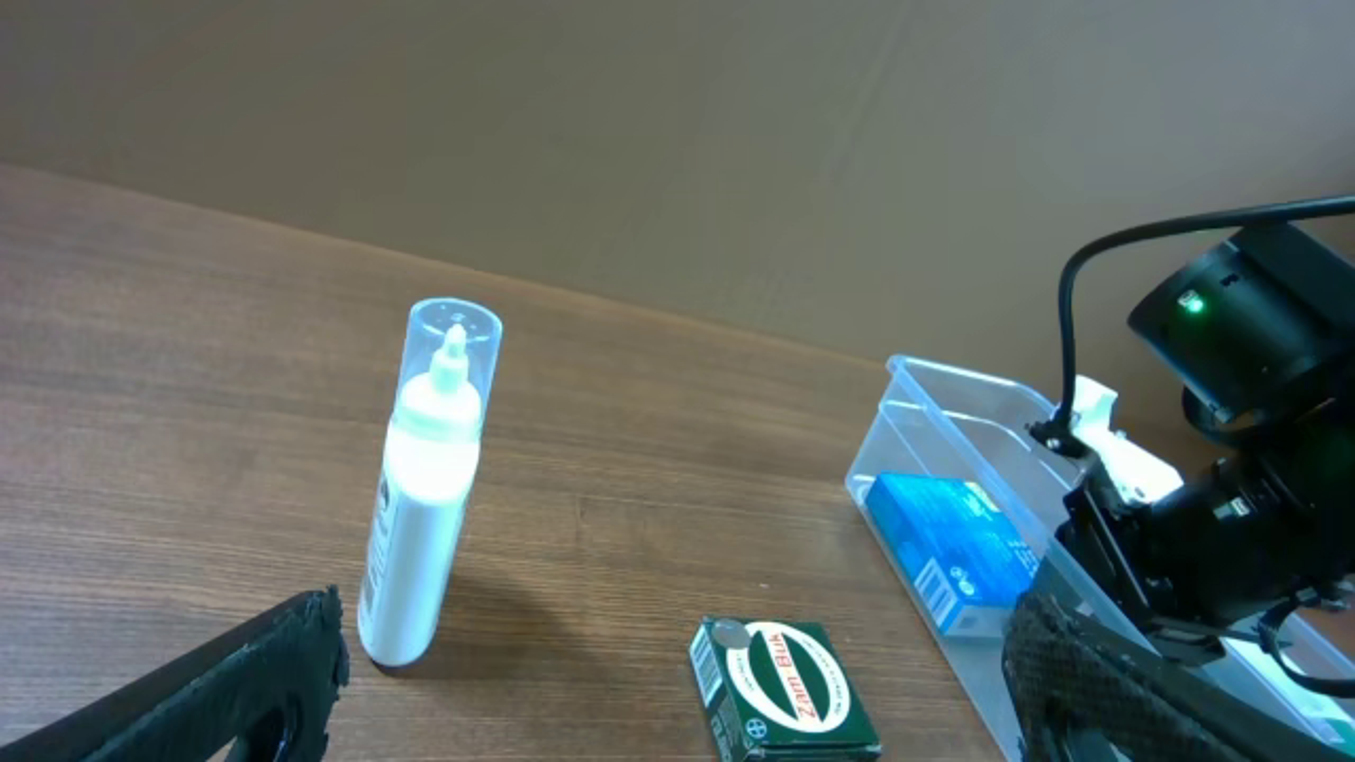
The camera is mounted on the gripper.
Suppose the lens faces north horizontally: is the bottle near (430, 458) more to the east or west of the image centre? West.
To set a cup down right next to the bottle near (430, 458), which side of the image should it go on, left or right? Left.
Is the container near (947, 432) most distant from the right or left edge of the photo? Left.
